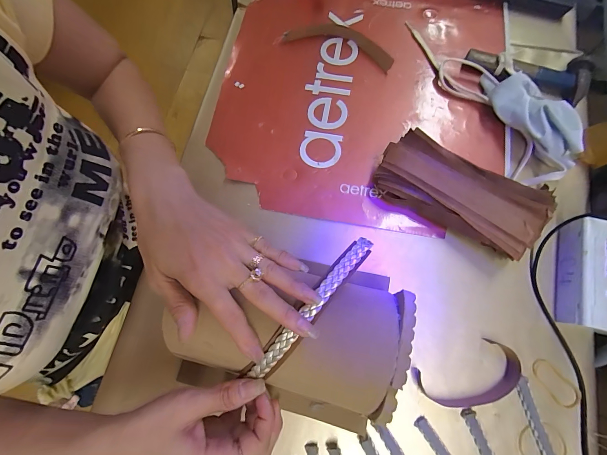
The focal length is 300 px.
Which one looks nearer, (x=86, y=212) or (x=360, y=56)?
(x=86, y=212)

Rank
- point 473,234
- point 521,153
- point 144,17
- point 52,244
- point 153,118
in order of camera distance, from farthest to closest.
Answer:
1. point 144,17
2. point 521,153
3. point 473,234
4. point 153,118
5. point 52,244

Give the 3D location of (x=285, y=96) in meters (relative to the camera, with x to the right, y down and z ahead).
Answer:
(-0.026, -0.189, 0.430)

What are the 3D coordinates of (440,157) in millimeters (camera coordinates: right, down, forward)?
(159, -81, 345)

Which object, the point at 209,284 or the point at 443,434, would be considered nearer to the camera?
the point at 209,284

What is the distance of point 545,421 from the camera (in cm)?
31.1

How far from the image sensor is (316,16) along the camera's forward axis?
1.540 feet

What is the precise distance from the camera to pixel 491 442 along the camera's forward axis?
30.7 cm

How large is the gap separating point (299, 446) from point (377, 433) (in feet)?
0.271

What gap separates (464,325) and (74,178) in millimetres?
406

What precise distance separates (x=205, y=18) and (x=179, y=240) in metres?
1.592

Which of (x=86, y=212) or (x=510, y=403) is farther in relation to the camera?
(x=510, y=403)

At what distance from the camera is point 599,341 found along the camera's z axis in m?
0.337

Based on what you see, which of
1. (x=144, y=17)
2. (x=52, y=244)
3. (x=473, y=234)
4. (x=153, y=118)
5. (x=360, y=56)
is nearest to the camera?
(x=52, y=244)

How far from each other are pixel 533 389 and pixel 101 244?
1.483ft

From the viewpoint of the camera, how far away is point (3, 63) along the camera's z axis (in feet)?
0.568

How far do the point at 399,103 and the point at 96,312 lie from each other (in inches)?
17.83

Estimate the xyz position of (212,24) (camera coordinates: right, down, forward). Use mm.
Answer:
(-421, -943, 1382)

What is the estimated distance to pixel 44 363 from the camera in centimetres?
22.2

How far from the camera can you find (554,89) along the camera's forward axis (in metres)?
0.408

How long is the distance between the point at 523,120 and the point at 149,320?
0.518m

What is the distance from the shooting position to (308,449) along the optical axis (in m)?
0.309

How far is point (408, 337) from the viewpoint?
23.6 cm
